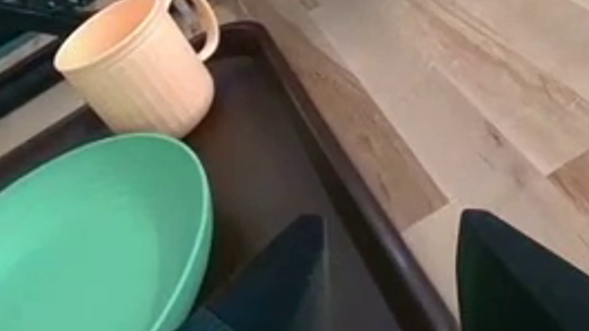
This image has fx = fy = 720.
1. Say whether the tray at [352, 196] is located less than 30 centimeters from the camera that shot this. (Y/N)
N
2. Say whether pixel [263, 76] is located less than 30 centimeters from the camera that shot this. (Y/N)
N
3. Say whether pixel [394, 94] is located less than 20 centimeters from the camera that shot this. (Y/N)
N
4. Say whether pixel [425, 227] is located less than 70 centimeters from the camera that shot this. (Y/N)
Y
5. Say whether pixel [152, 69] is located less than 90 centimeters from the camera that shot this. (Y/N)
Y
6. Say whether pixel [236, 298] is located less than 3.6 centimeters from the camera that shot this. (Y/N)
N
